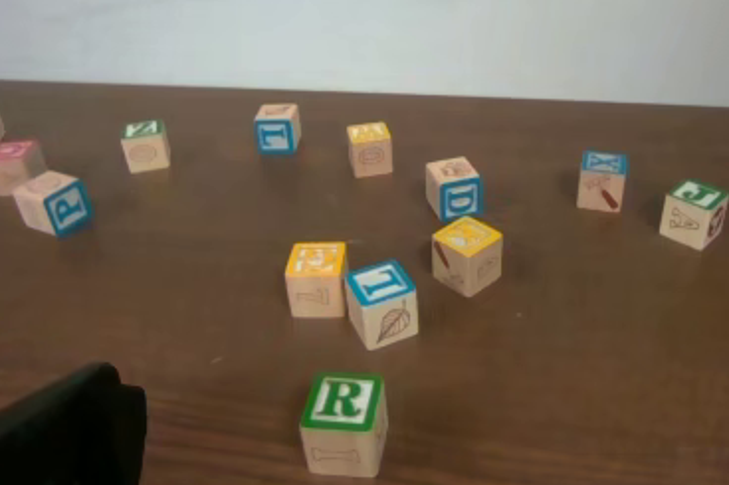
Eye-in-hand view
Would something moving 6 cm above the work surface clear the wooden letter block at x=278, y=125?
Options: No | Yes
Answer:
Yes
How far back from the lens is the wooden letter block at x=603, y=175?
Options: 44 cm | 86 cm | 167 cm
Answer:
44 cm
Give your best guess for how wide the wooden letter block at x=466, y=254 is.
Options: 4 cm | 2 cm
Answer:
4 cm
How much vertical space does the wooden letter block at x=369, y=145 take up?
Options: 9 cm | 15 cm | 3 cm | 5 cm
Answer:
3 cm
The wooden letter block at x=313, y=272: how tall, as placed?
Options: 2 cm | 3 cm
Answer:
3 cm
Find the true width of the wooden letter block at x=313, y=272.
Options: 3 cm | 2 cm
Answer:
3 cm
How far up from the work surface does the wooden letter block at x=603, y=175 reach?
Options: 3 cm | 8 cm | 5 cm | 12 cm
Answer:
3 cm
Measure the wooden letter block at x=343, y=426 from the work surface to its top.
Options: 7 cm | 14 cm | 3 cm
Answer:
3 cm
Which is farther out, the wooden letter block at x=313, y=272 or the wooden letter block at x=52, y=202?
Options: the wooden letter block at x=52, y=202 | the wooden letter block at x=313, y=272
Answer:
the wooden letter block at x=52, y=202
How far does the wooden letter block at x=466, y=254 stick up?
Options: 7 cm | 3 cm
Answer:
3 cm
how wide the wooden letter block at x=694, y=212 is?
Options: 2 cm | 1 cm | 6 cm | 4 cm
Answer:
4 cm
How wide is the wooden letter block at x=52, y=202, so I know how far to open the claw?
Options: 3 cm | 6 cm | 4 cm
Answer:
4 cm
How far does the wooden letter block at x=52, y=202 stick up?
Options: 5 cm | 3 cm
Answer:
3 cm
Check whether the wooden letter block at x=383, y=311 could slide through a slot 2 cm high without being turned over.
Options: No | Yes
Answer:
No
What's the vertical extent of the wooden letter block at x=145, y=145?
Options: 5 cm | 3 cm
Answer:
3 cm
